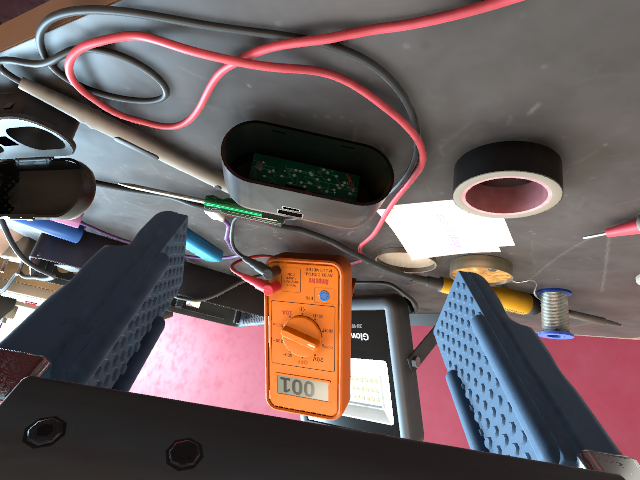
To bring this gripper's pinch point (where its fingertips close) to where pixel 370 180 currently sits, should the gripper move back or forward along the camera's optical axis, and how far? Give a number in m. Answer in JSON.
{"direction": "forward", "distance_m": 0.074}

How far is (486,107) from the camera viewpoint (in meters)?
0.17

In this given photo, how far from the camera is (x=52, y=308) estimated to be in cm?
8.8

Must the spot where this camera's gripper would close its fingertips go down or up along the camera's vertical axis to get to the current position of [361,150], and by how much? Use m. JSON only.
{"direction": "up", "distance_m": 0.057}

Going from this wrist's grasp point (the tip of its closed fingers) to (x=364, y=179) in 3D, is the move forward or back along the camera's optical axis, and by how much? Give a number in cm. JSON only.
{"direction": "forward", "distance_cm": 7.8}

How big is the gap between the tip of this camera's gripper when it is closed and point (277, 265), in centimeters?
20.4

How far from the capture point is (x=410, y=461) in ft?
0.20

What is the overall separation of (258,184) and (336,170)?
5.6 centimetres

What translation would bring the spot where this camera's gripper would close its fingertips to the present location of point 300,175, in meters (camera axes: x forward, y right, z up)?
(0.066, -0.009, 0.046)

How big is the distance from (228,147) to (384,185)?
0.08 m

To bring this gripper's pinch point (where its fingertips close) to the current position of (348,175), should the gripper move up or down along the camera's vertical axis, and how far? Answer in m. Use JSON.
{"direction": "up", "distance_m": 0.047}

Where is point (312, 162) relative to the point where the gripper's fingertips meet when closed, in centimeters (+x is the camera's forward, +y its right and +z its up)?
(7.4, -0.3, 5.5)

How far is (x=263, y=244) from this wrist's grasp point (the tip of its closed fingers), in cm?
22.7

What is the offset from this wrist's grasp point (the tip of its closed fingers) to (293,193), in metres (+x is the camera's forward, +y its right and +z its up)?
(0.040, -0.012, 0.034)

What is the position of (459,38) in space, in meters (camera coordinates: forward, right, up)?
(0.140, 0.046, 0.067)

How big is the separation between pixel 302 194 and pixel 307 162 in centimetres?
4.0

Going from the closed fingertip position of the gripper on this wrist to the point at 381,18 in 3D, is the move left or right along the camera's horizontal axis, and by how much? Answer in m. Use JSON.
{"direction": "right", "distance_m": 0.021}

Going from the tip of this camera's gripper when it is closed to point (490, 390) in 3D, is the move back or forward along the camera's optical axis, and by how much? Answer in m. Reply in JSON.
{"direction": "back", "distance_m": 0.039}

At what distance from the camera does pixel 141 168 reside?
0.27m

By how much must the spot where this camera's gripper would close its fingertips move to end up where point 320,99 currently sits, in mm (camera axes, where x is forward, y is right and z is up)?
(27, 1, 73)
